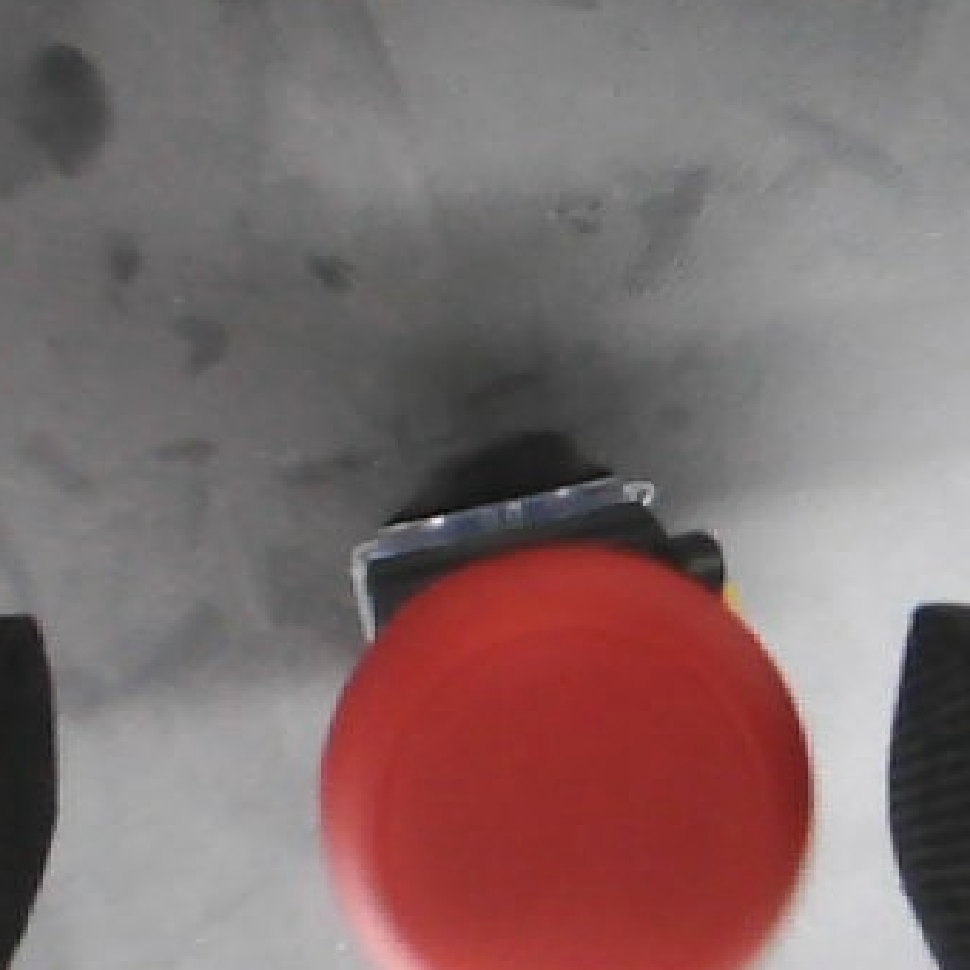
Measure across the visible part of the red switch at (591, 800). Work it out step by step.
Real size ≈ 3.8 cm
Edge pixels: (325, 800), (809, 800)
Apparent size = 809 - 325 = 484 px
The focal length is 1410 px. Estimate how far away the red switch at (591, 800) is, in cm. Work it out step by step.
Depth = focal length * real size / apparent size = 1410 * 3.8 / 484 = 11.1 cm
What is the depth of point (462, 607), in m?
0.111
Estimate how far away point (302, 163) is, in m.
0.186
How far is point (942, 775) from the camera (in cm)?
11.2
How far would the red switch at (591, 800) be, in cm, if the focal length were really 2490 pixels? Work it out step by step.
Depth = focal length * real size / apparent size = 2490 * 3.8 / 484 = 19.5 cm
